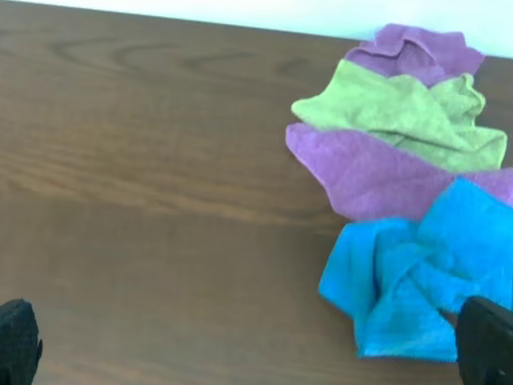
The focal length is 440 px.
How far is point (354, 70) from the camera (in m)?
0.566
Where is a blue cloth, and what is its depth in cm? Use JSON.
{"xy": [406, 269], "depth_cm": 36.7}
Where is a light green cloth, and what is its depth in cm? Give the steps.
Pixel: (421, 116)
Opposite edges: (330, 81), (505, 136)
Apparent size = √((505 − 330)² + (136 − 81)²) = 183 px
Physical size ≈ 22.3 cm
Distance from the camera = focal length × physical size / apparent size = 440 × 22.3 / 183 = 53.6 cm
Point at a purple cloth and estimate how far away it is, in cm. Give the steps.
Pixel: (414, 52)
Opposite edges: (357, 48), (480, 64)
Apparent size = √((480 − 357)² + (64 − 48)²) = 124 px
Physical size ≈ 16.5 cm
Distance from the camera = focal length × physical size / apparent size = 440 × 16.5 / 124 = 58.5 cm
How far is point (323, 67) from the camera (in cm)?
62.9
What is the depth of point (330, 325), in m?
0.411
